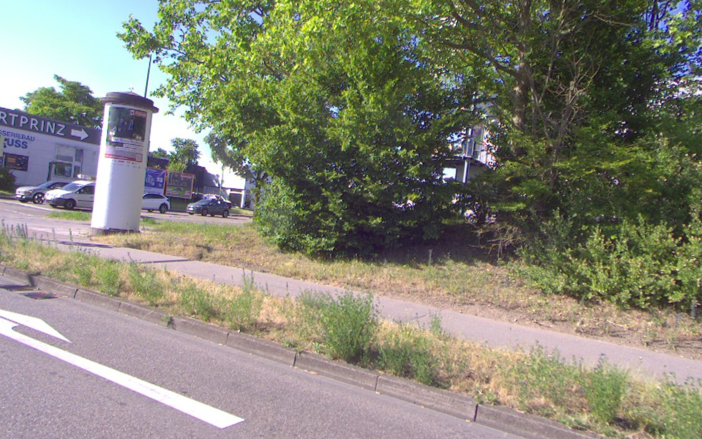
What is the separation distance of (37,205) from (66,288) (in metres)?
28.5

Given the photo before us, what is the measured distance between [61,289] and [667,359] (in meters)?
8.70

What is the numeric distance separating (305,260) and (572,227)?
5658mm

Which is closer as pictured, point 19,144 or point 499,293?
point 499,293

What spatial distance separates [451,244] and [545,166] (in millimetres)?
2919

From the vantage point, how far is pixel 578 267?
987 cm

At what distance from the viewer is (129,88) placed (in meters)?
16.2

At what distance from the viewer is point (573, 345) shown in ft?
24.9

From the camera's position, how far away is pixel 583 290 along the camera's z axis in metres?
9.61

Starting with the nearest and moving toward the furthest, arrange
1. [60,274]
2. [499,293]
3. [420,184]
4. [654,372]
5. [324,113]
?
[654,372] → [60,274] → [499,293] → [420,184] → [324,113]

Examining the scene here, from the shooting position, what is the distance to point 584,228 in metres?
9.81

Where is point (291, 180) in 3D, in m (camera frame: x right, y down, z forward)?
(-1.34, -0.84, 12.04)

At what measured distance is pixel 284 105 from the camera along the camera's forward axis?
38.8ft

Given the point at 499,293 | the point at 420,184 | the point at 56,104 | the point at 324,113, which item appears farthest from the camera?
the point at 56,104

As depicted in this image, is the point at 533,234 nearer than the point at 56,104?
Yes

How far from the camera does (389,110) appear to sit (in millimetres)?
11000

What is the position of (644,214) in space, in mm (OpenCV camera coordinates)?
(5288, -86, 9696)

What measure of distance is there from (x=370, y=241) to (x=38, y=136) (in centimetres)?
4365

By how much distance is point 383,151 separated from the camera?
36.3 feet

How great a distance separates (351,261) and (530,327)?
4504 millimetres

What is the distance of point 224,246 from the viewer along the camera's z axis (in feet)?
44.1

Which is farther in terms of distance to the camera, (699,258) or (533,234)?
(533,234)

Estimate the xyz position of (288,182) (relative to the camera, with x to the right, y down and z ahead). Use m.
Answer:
(-1.46, -0.82, 12.39)
